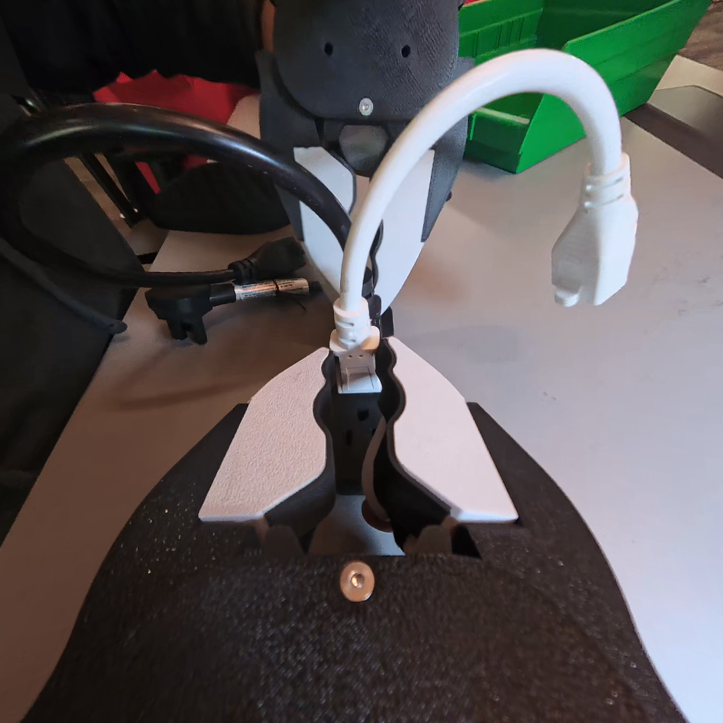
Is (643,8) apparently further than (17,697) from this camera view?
Yes

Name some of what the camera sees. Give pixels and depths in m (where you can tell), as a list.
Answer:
- white plug [358,375]: 0.148 m
- silver label [250,289]: 0.226 m
- dark chair [58,273]
- black power strip [354,434]: 0.148 m
- pale table [548,430]: 0.170 m
- white cord [469,78]

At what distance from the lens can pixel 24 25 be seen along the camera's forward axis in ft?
0.727

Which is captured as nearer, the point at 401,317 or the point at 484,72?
the point at 484,72

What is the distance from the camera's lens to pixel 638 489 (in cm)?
14.9

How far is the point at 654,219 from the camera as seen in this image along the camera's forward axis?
0.874 feet

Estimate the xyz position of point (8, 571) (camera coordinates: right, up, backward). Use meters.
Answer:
(-0.179, -0.106, -0.154)

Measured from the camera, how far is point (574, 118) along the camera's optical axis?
1.050 feet

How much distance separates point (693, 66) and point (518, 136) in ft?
1.501

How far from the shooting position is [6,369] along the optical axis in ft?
0.571

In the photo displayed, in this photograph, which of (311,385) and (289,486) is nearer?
(289,486)

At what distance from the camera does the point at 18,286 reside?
182 millimetres

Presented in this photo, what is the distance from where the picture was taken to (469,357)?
203 millimetres

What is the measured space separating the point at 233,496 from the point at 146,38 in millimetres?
356

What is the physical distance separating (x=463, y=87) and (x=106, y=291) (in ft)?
0.922

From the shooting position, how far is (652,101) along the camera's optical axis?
1.333 feet

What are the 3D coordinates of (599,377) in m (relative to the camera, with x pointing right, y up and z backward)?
(0.145, -0.010, -0.185)

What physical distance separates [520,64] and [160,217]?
0.374m
